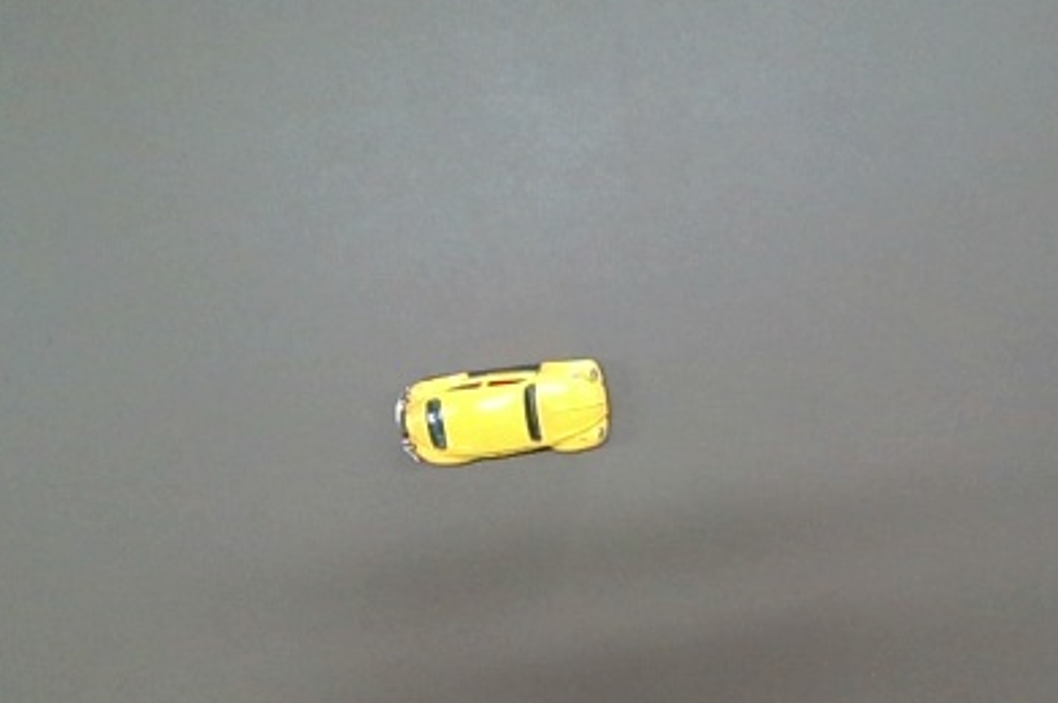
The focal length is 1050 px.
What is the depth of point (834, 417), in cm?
56.3
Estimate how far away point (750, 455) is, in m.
0.567
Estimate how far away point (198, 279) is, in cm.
54.6
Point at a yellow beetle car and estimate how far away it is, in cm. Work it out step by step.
Position in the image: (464, 417)
Endpoints: (399, 424), (606, 401)
Span in the image = √((606 - 399)² + (424 - 401)²) = 208 px
Real span ≈ 10.8 cm
Distance = focal length · real span / span in the image = 1050 · 10.8 / 208 = 54.5 cm
